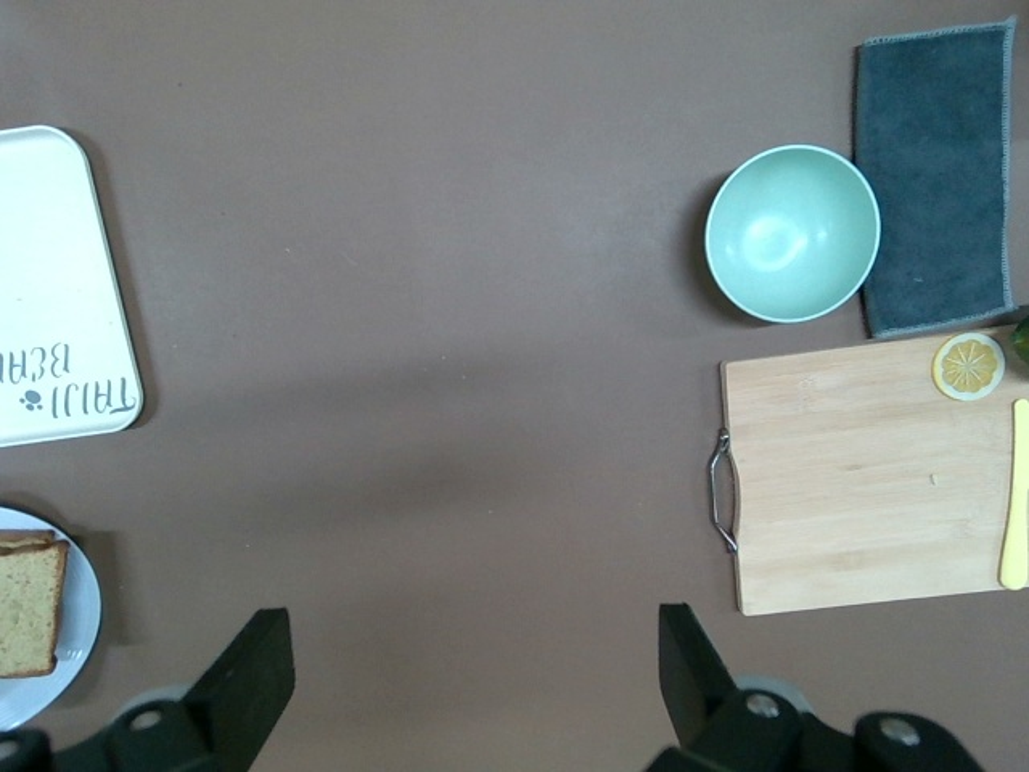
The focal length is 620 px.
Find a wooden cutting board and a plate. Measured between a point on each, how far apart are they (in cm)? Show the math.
Wooden cutting board: pixel (873, 481), depth ≈ 54.5 cm
Plate: pixel (69, 378), depth ≈ 56.0 cm
Gap in the image plane ≈ 72.7 cm
Depth gap = 56.0 - 54.5 = 1.5 cm
Straight-line distance = √(gap in the image plane² + depth gap²) = √(72.7² + 1.5²) = 72.7 cm
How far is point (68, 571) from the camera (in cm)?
57.6
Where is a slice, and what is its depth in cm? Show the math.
Position in the image: (29, 570)
Opposite edges: (34, 546), (34, 674)
Span in the image = 674 - 546 = 128 px
True span ≈ 11.0 cm
Distance from the camera = focal length × true span / span in the image = 620 × 11.0 / 128 = 53.3 cm
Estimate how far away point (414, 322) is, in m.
0.545
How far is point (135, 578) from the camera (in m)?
0.592
